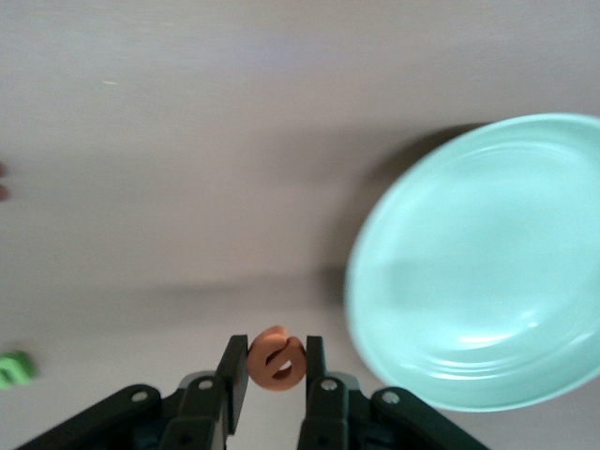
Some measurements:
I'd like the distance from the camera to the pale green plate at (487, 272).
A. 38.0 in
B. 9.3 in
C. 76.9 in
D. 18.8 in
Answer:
B. 9.3 in
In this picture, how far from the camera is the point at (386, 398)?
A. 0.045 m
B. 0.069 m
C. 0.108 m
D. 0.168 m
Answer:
C. 0.108 m
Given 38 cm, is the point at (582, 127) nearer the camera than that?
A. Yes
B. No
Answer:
A. Yes
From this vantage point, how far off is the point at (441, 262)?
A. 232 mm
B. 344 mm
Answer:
A. 232 mm
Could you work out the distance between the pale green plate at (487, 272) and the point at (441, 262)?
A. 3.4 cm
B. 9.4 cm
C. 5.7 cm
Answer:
A. 3.4 cm
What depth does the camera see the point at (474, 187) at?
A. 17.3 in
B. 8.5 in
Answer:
B. 8.5 in
